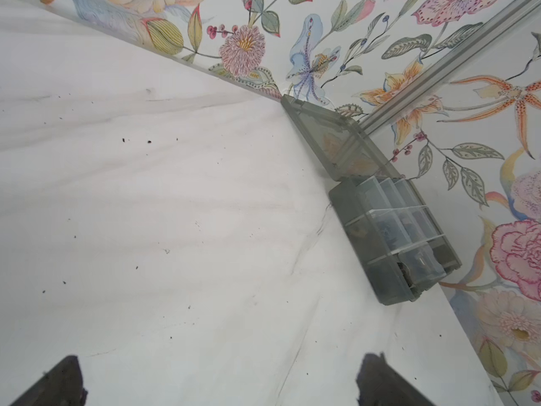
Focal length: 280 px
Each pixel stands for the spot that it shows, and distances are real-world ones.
(1) need distance the spot at pixel (106, 390) to the spot at pixel (369, 40)
Solution: 68.4 cm
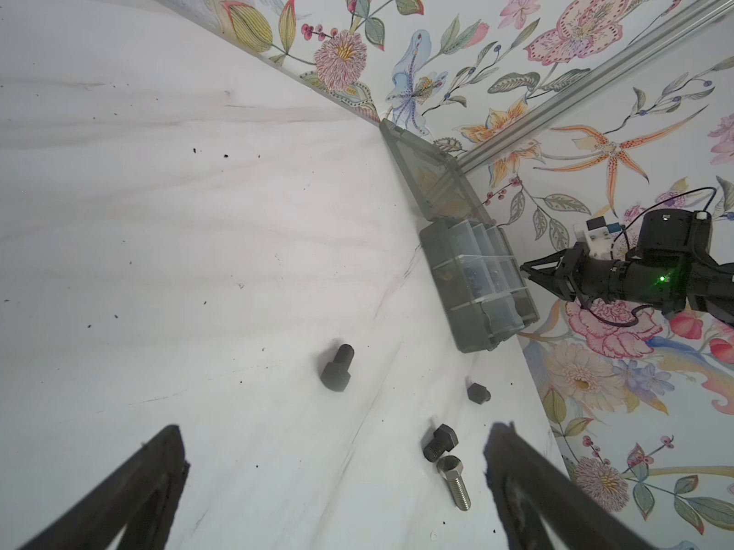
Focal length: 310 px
(2) need distance the spot at pixel (304, 348) to the spot at pixel (355, 262)
Solution: 12.9 cm
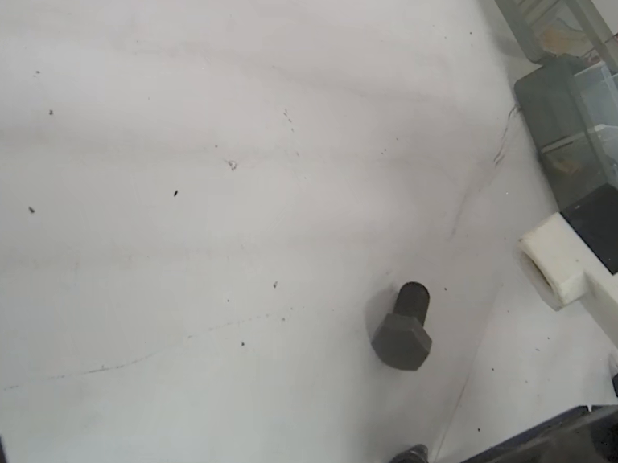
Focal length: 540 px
(3) need distance the spot at pixel (59, 141) to the spot at pixel (473, 210)
Solution: 27.5 cm
